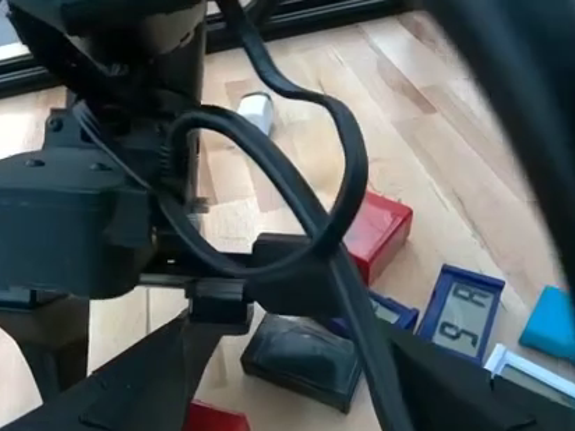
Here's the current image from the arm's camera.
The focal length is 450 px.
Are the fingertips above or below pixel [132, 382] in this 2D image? above
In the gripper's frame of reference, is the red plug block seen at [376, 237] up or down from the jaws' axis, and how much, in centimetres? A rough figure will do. down 3cm
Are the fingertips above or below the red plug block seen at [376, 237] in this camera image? below
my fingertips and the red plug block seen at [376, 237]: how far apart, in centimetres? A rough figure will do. 18cm
